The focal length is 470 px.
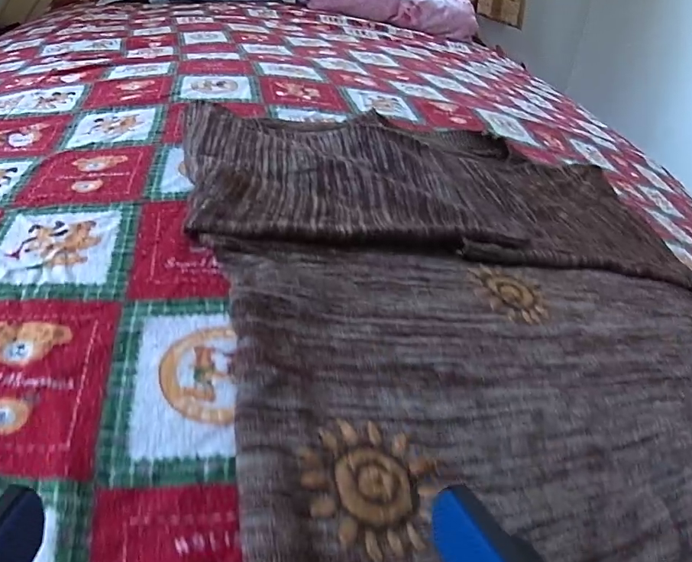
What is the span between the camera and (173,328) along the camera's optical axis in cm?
20.7

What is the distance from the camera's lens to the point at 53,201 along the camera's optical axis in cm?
25.9

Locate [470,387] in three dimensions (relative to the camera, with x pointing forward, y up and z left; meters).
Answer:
(0.218, -0.049, -0.062)

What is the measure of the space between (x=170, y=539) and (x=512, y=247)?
26.8 centimetres

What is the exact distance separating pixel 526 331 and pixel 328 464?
0.15 meters

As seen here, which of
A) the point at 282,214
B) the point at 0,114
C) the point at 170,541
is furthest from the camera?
the point at 0,114

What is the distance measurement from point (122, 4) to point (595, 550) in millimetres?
1408

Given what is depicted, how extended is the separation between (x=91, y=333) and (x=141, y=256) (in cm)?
5.9

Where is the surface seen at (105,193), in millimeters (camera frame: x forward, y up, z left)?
(273, 61, 152)

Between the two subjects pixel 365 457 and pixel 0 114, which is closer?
pixel 365 457

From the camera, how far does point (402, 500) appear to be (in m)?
0.17

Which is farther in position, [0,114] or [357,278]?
[0,114]

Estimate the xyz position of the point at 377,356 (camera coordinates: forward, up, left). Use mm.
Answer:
(218, -35, -15)

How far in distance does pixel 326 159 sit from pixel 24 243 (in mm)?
198

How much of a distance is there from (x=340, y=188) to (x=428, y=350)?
12.1 cm

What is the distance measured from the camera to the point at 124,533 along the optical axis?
13.3cm

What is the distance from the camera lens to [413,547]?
0.508 ft

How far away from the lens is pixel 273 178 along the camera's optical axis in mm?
286

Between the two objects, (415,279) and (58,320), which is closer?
(58,320)

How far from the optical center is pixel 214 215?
0.25 m

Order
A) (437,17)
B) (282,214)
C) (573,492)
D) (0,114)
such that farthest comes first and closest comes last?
(437,17) > (0,114) > (282,214) > (573,492)

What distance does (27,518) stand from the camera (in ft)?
0.24

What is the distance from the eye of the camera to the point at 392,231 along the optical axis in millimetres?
276
